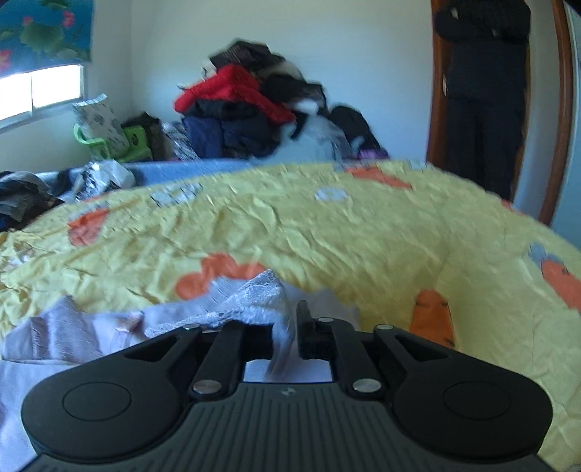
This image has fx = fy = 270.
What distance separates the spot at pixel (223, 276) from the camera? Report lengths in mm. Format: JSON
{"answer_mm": 276}
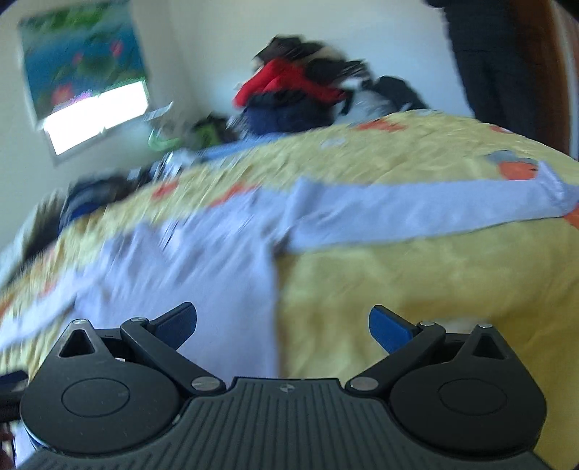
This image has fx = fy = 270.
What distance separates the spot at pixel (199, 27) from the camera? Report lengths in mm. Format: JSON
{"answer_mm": 1999}
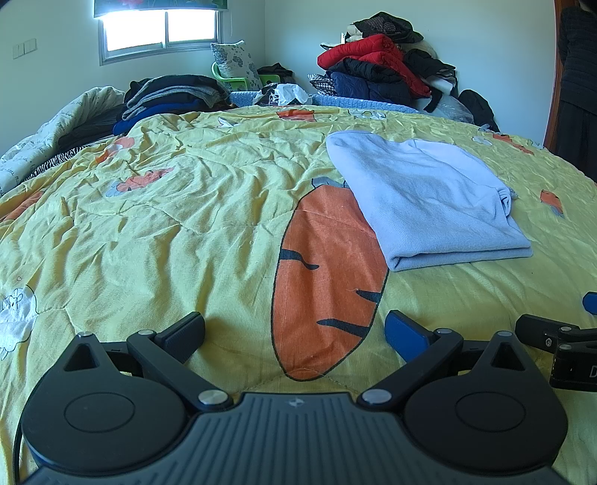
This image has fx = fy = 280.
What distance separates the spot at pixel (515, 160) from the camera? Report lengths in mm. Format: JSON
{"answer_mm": 422}
